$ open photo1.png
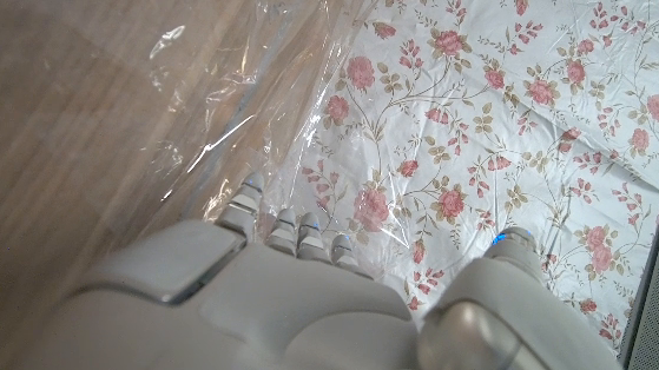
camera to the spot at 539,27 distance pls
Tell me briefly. Approximately 0.612 m.
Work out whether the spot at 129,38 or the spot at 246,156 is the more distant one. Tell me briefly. That would be the spot at 246,156.
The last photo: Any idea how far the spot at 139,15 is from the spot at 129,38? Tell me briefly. Somewhere around 0.011 m.
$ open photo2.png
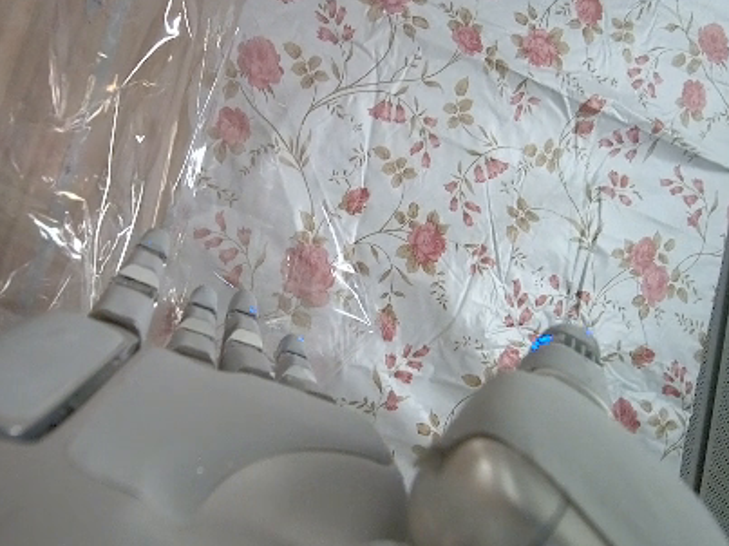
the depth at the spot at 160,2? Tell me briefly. Roughly 0.287 m.
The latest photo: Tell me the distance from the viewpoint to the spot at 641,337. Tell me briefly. Close to 0.723 m.
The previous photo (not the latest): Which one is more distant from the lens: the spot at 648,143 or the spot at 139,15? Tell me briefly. The spot at 648,143 lies farther out.
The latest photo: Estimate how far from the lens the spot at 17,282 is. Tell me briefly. About 0.187 m.
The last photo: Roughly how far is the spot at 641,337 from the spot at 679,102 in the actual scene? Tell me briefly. They're about 0.358 m apart.
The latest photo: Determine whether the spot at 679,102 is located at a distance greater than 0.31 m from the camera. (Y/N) Y.
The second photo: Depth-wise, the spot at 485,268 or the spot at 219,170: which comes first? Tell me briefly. The spot at 219,170 is the nearer one.
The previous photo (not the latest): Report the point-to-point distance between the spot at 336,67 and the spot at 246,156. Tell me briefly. About 0.345 m apart.
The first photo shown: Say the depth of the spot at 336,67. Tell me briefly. Around 0.575 m.
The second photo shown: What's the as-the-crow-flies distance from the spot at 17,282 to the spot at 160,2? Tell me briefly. Straight line: 0.221 m.
